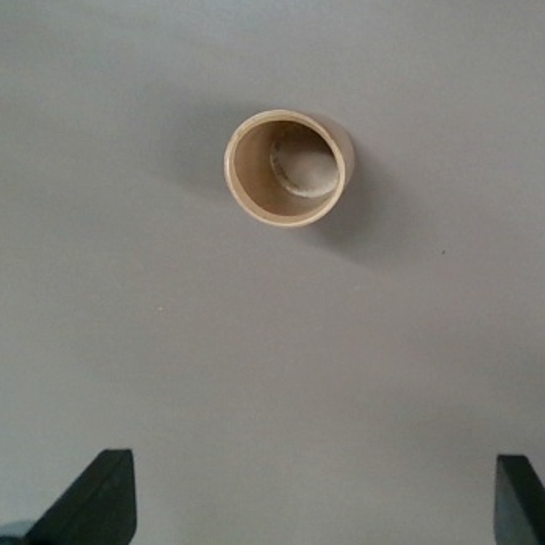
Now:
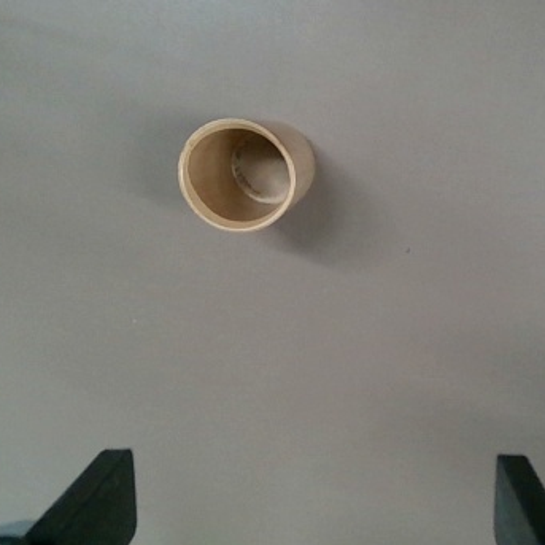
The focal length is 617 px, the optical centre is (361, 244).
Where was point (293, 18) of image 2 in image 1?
[341, 9]
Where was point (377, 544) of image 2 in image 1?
[392, 544]
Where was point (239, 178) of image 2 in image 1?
[277, 170]
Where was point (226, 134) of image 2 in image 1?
[273, 125]
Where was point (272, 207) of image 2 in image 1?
[312, 202]
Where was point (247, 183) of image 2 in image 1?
[284, 175]
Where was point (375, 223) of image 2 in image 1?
[412, 223]
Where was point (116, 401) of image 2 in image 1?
[137, 389]
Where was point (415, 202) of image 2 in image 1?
[454, 204]
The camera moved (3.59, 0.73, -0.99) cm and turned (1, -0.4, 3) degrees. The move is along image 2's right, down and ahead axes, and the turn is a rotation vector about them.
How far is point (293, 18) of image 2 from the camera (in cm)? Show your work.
Same point in image 1: (341, 9)
Lens distortion: small
Corrected for the turn = (341, 9) rotated by (-1, 0.4, -3) degrees = (334, 23)
Parallax in x = 334 − 293 = 41 px
Pixels from centre = 334 − 361 = -27 px
Depth = (focal length × move right − pixels from centre × move ahead) / parallax = (617 × 3.59 − (-27) × (-0.99)) / 41 = (2215.03 − 26.73) / 41 = 2188.3 / 41 = 53.4 cm
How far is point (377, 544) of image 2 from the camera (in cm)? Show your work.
Same point in image 1: (392, 544)
Lens distortion: small
Corrected for the turn = (392, 544) rotated by (-1, 0.4, -3) degrees = (413, 555)
Parallax in x = 413 − 377 = 36 px
Pixels from centre = 413 − 361 = 52 px
Depth = (focal length × move right − pixels from centre × move ahead) / parallax = (617 × 3.59 − 52 × (-0.99)) / 36 = (2215.03 − (-51.48)) / 36 = 2266.51 / 36 = 63.0 cm
